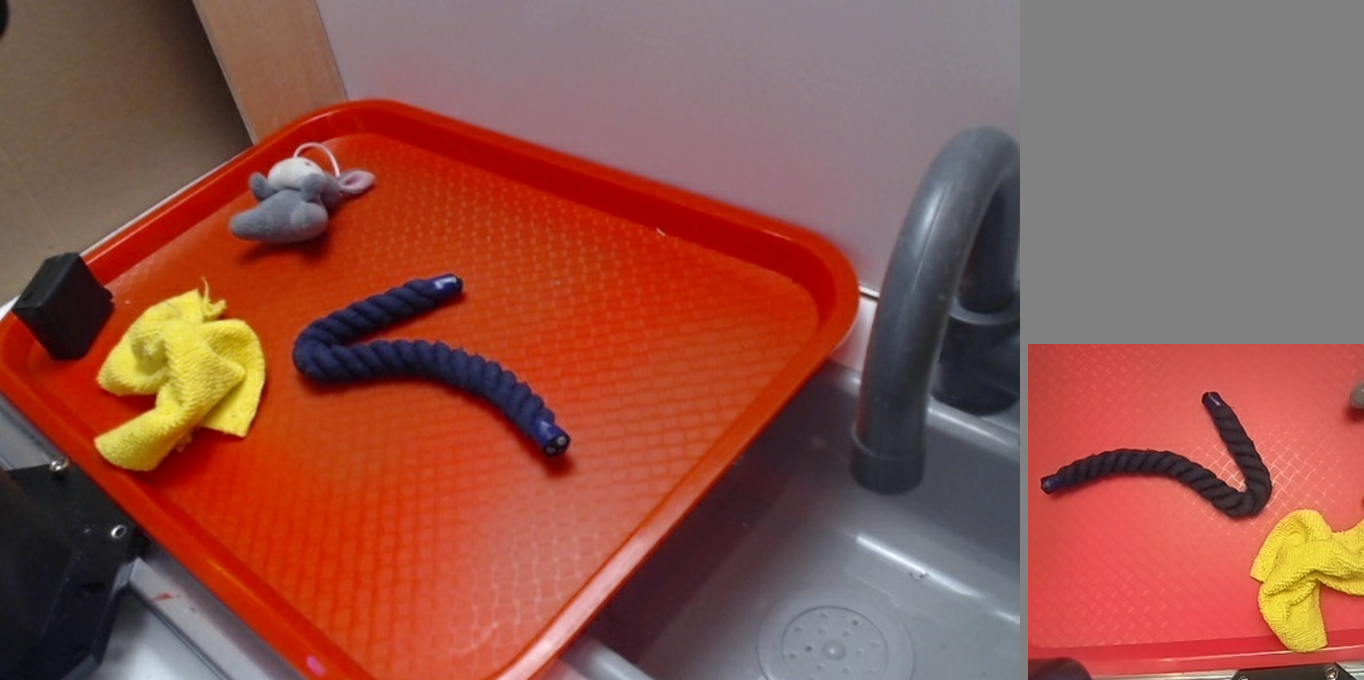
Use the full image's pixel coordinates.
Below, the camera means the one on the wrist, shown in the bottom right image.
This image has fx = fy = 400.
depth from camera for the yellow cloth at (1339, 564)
11.2 in
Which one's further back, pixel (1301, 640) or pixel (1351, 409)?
pixel (1351, 409)
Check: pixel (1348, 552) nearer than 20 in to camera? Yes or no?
yes
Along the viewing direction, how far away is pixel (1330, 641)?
11.3 in
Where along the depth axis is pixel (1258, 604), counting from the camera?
12.2 in
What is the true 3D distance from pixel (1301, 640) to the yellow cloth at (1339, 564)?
2.5 in
